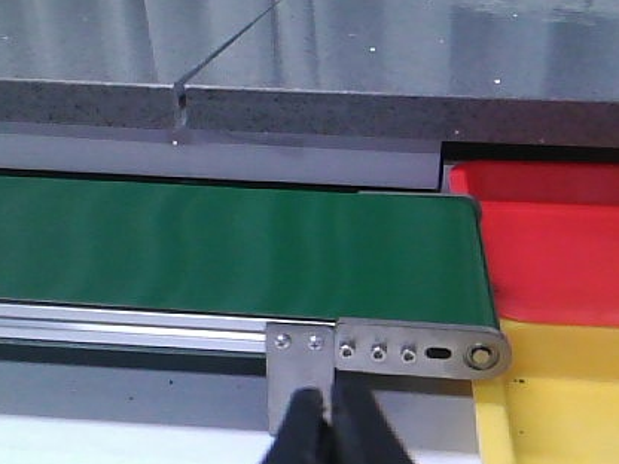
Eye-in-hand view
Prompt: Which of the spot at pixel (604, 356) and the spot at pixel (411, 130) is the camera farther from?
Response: The spot at pixel (411, 130)

